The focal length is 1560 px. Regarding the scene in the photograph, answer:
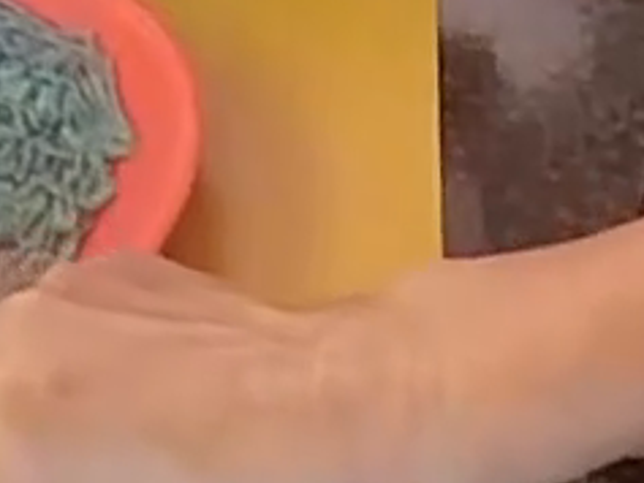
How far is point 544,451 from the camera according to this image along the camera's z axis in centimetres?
31.1

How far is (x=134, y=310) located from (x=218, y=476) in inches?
1.60

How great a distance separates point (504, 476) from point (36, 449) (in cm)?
9.1

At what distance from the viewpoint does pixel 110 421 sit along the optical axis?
0.305 meters

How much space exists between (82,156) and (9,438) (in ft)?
0.517

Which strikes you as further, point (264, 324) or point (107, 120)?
point (107, 120)

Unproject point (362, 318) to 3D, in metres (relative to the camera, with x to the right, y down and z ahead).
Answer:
(0.008, 0.016, 0.318)

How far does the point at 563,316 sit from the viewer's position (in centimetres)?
31.9

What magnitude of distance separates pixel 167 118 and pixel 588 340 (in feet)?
0.550

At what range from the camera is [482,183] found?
3.868 feet

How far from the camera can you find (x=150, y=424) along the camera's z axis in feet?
1.001

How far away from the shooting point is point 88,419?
0.305 metres

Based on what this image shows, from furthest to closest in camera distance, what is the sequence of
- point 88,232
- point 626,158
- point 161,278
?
point 626,158
point 88,232
point 161,278

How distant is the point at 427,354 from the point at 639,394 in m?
0.043

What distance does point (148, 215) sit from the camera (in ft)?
1.415

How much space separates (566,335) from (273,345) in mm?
59

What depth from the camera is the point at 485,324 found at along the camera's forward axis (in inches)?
12.50

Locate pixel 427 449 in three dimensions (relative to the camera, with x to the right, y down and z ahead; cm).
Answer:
(2.1, 4.0, 30.6)

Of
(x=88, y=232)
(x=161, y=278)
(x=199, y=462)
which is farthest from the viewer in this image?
(x=88, y=232)

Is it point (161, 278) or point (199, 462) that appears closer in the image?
point (199, 462)

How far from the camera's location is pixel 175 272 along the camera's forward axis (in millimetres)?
342

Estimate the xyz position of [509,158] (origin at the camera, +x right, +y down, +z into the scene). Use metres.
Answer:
(0.143, -0.064, 1.196)
